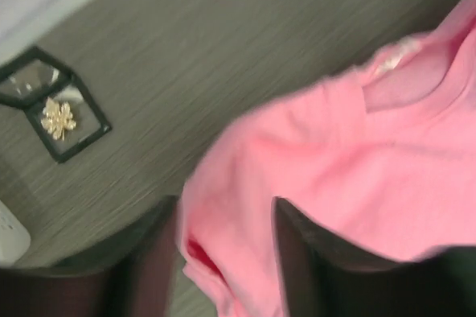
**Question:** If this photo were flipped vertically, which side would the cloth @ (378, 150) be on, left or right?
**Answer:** right

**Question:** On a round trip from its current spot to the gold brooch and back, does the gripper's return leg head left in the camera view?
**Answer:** no

